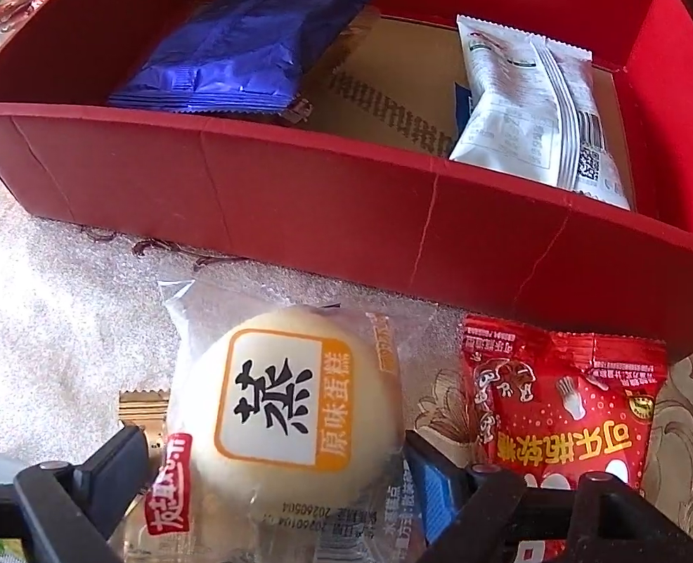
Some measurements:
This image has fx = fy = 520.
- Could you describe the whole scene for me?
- A dark gripper reaches in from the bottom of the view around a round, pale cake in a clear wrapper. A red packet lies to its right on a pale, patterned cloth. Behind them is an open red box with a shiny blue packet and a white packet inside.
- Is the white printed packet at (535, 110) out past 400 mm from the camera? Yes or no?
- no
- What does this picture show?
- It shows a gripper at a wrapped steamed cake on a patterned cloth, in front of an open red box containing snack packets.
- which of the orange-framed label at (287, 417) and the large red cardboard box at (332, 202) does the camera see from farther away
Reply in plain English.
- I think the large red cardboard box.
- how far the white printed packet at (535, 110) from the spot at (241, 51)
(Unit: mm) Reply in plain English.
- They're about 106 mm apart.
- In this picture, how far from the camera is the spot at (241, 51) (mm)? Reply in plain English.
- About 172 mm from the camera.
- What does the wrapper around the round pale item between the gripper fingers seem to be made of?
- Clear plastic film
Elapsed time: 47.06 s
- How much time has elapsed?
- The elapsed time is 47.06 s.
